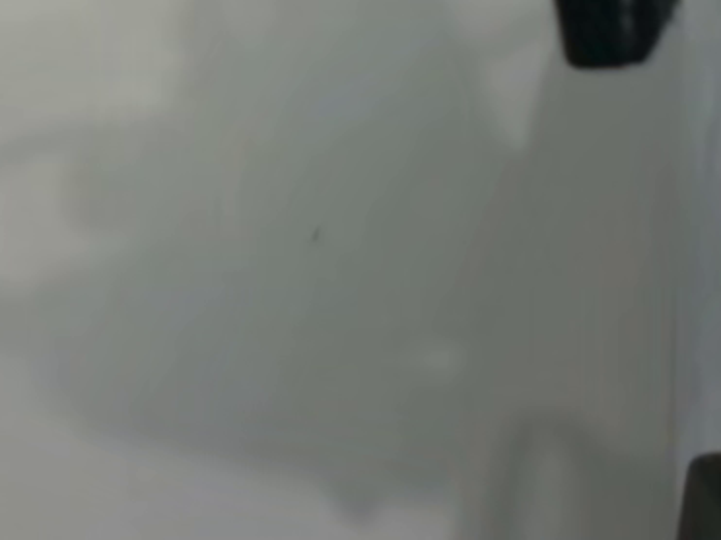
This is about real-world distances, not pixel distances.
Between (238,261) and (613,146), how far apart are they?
0.095m

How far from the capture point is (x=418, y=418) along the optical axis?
26.3 centimetres

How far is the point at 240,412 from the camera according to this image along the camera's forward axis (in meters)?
0.262

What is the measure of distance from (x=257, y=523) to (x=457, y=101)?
0.376ft

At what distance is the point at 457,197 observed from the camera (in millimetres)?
285

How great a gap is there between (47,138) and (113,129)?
0.016 meters

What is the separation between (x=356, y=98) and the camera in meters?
0.295

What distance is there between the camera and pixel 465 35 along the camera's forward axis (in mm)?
304

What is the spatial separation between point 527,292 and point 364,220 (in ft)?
0.137

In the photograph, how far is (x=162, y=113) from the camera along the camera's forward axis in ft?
0.958

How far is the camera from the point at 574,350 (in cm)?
27.0

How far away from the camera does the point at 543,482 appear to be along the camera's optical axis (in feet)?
0.846

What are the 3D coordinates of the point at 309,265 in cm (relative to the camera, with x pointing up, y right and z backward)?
(0.1, -1.2, -27.7)

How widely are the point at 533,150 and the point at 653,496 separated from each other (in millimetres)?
87

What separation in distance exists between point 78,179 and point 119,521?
83mm

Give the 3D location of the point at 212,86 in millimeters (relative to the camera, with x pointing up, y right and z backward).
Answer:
(46, -37, -295)

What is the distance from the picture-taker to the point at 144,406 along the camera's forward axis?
262 mm

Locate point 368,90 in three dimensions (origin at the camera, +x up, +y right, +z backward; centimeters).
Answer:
(4.5, 0.2, -29.6)
